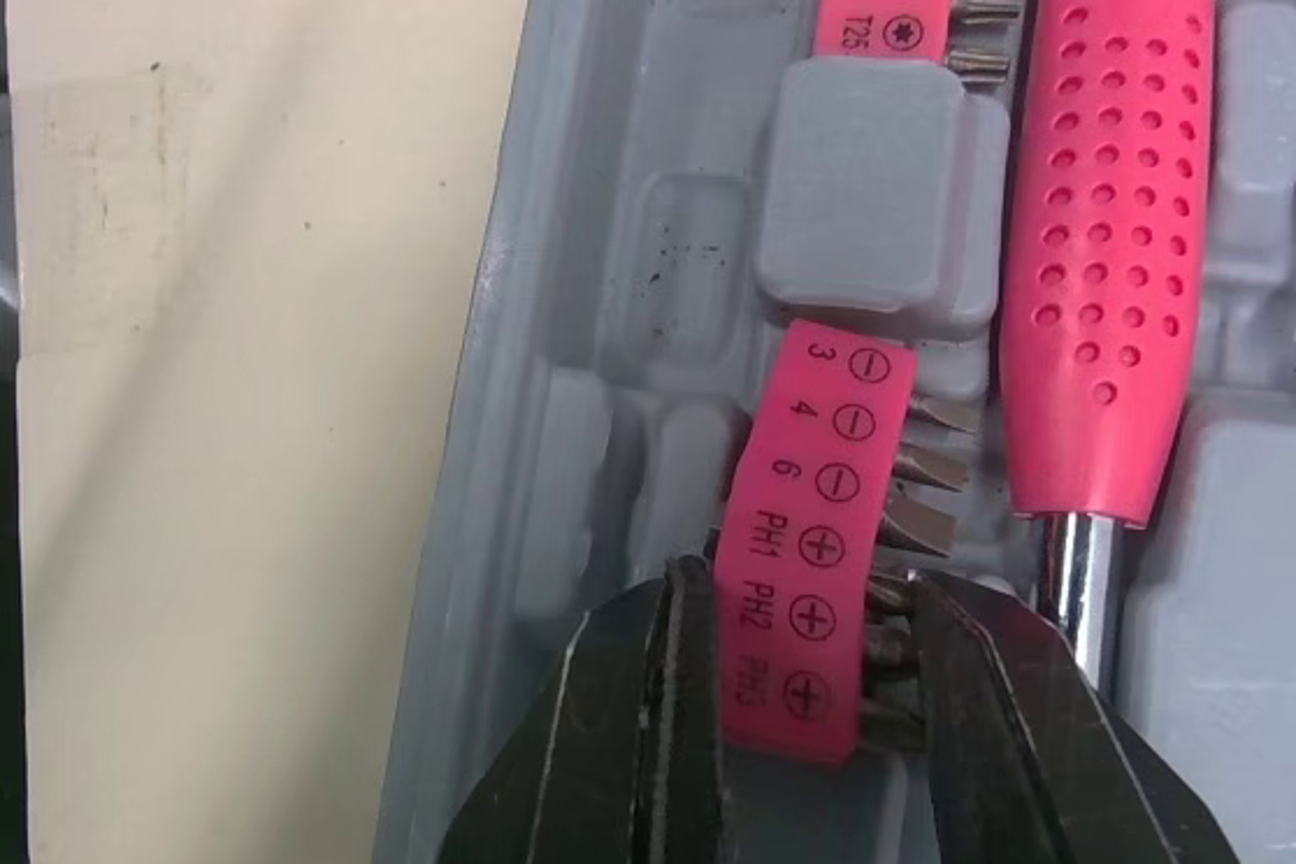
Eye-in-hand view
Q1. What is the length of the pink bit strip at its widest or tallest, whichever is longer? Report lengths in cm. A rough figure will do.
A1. Looks like 5 centimeters.

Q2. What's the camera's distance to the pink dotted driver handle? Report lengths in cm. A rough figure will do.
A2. Its depth is about 10 centimeters.

